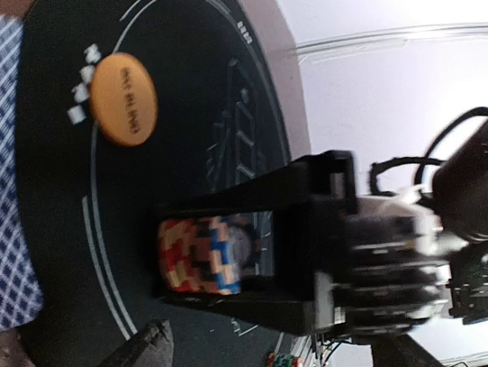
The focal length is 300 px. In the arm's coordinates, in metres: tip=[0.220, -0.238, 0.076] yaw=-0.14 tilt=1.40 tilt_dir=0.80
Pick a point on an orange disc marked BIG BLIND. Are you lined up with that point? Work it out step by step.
Orange disc marked BIG BLIND: at (123, 96)
Going straight down, the gripper lands at: (115, 323)
Gap right in the picture ≈ -0.030 m (measured parallel to the ground, though from here the point appears right of the landing spot)
Gap up in the picture ≈ 0.103 m
Picture right, in the arm's axes = (cos(yaw), sin(yaw)) = (cos(-0.14), sin(-0.14)) = (0.990, -0.140)
Picture up, in the arm's axes = (-sin(yaw), cos(yaw)) = (0.140, 0.990)
Move = gap right × picture right + gap up × picture up = -0.030 × (0.990, -0.140) + 0.103 × (0.140, 0.990) = (-0.015, 0.106) m
New position = tip + move = (0.220, -0.238) + (-0.015, 0.106) = (0.205, -0.132) m
Distance to move = √((-0.015)² + 0.106²) = 0.107 m
Lined up (within 0.02 m)? 0.107 ≥ 0.02, so no
